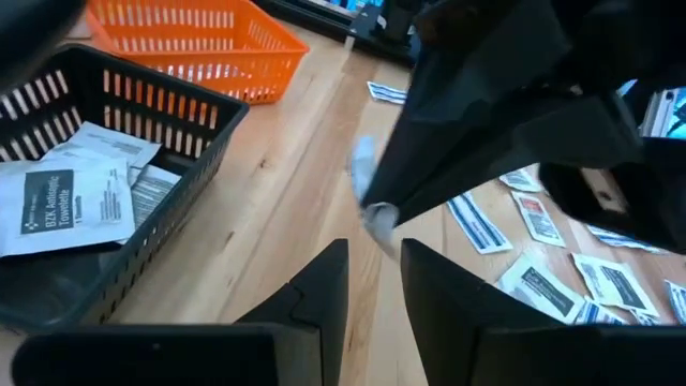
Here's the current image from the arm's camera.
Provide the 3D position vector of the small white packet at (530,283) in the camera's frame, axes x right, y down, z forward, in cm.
(13.5, 6.4, 25.1)
